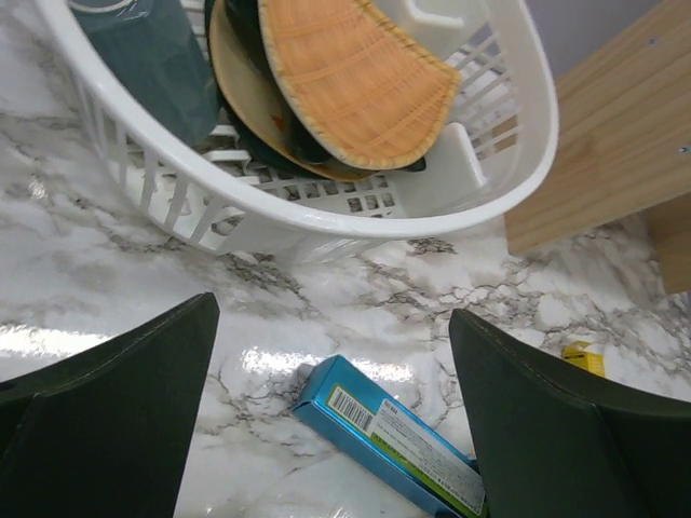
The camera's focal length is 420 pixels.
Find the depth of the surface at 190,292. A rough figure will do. 34 cm
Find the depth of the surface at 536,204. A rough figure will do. 52 cm
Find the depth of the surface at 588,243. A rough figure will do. 64 cm
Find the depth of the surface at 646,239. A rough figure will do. 74 cm
